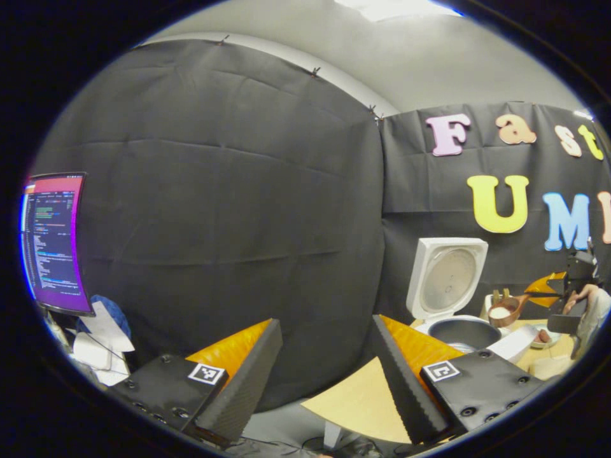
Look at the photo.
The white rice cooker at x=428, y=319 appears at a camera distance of 470 millimetres.
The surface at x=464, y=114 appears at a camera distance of 796 millimetres.
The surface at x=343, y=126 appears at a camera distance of 1059 millimetres.
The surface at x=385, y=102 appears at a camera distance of 2678 millimetres.
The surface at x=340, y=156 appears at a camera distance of 1031 millimetres.
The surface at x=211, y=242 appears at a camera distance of 604 millimetres.
